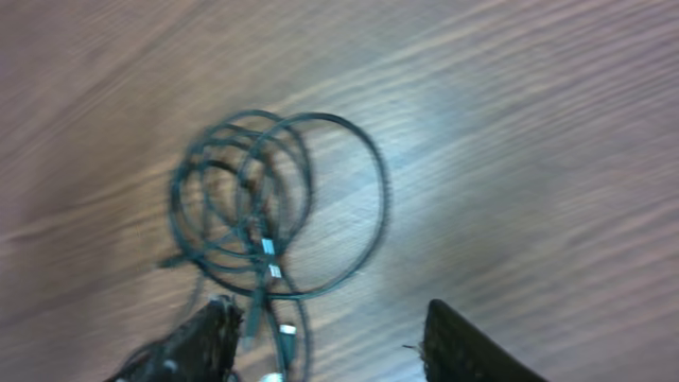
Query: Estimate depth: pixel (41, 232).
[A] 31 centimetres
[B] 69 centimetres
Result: [A] 31 centimetres
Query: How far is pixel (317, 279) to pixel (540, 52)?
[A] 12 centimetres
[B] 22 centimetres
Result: [B] 22 centimetres
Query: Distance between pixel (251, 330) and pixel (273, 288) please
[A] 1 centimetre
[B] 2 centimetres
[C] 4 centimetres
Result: [C] 4 centimetres
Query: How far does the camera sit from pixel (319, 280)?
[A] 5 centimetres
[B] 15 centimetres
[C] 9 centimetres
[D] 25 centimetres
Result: [D] 25 centimetres
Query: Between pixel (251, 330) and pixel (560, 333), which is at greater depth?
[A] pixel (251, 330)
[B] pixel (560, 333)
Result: [A] pixel (251, 330)
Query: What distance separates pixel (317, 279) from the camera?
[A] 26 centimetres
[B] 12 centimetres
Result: [A] 26 centimetres
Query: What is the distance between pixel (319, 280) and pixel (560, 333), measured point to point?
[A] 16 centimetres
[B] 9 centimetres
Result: [A] 16 centimetres
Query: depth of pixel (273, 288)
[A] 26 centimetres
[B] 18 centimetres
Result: [A] 26 centimetres
